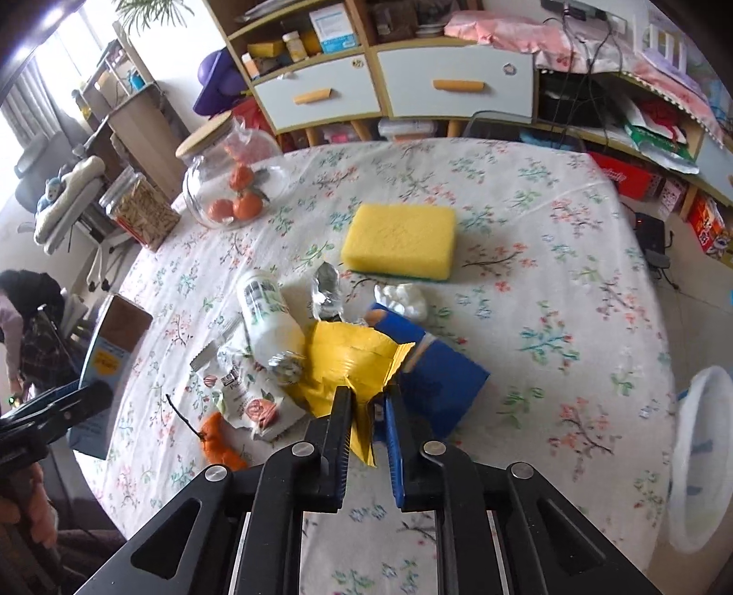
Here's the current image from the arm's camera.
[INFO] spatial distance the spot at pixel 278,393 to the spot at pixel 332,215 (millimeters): 192
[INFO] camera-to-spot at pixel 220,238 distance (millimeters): 330
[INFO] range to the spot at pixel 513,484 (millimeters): 56
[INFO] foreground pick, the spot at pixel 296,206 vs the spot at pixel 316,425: spot at pixel 316,425
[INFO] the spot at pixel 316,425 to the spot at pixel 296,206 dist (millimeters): 278
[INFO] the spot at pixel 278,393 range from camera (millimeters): 179
